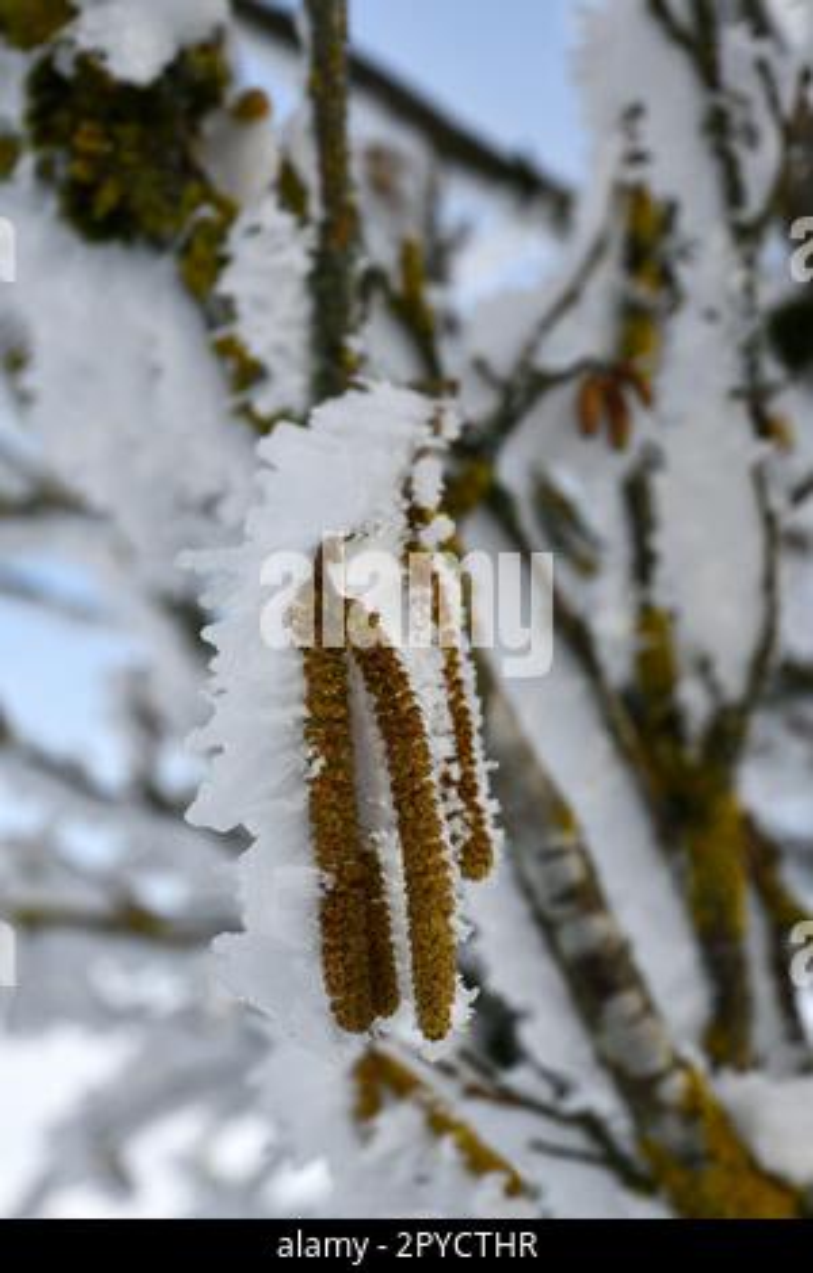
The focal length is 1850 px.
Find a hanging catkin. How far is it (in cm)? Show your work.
Location: (342, 849)
Endpoints: (321, 562), (364, 1027)
Size in pixels = sqrt((364 - 321)**2 + (1027 - 562)**2) = 467 px
Real size ~ 4.7 cm
Depth = focal length * real size / size in pixels = 1850 * 4.7 / 467 = 18.6 cm
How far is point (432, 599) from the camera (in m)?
0.199
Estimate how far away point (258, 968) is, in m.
0.195
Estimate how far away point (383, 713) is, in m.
0.185
